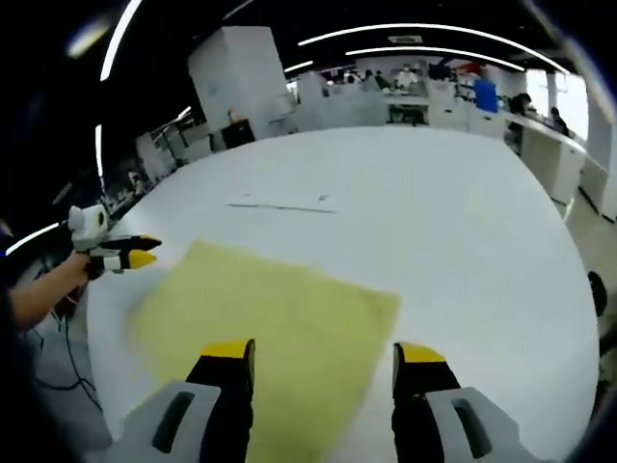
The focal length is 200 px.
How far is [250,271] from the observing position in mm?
262

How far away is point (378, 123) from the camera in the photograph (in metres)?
0.75

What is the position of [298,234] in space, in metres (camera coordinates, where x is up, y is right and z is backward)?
(0.020, -0.029, -0.297)

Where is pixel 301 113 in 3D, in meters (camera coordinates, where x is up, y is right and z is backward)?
(0.692, -0.088, -0.882)

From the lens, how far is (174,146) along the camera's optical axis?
406.8 cm

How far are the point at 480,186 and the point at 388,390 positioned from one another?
14.48 inches

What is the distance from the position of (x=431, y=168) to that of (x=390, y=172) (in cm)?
9.2

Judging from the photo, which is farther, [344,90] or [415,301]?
[344,90]

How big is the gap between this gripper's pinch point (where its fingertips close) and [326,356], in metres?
0.05

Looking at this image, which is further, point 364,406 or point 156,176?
point 156,176

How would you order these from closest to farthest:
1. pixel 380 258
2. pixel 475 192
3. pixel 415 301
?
pixel 415 301
pixel 380 258
pixel 475 192

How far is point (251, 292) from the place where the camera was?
0.23 metres

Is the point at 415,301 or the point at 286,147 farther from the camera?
the point at 286,147

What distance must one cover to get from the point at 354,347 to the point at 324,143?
26.20 inches

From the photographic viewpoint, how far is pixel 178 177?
3.807ft

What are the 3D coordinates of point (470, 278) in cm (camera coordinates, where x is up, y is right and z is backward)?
(-3.2, 16.3, -17.3)

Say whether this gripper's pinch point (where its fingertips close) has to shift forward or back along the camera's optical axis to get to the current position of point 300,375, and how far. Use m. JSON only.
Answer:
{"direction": "forward", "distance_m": 0.024}

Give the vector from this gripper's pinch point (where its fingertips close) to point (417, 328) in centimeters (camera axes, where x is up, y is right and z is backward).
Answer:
(-1.6, 7.7, -3.0)

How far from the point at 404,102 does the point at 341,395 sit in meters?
2.33

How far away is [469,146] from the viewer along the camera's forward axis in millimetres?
427

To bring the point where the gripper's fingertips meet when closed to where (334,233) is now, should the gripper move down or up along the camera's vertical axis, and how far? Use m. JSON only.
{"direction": "up", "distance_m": 0.075}

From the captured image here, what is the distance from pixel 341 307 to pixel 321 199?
0.22 m

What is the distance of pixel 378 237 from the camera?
0.830ft

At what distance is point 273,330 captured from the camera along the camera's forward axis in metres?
0.19

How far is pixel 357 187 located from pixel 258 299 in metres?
0.26

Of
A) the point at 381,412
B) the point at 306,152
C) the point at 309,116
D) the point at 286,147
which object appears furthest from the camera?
the point at 309,116

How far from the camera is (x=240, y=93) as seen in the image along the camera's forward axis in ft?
6.63
